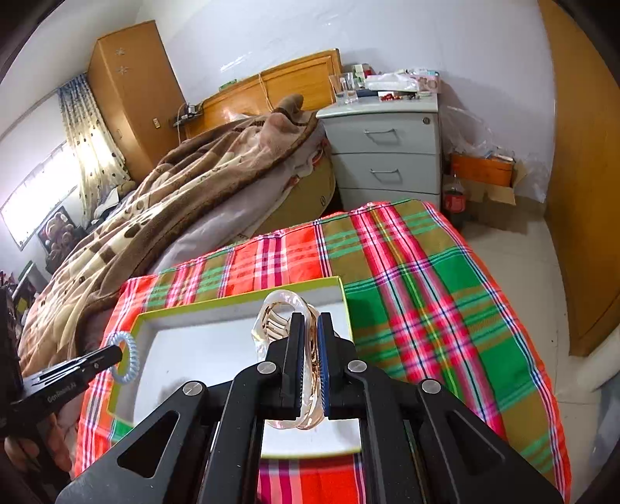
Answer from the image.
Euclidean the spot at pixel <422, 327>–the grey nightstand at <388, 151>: 66.2cm
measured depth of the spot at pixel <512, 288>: 63.9cm
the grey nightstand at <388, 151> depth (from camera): 68.4cm
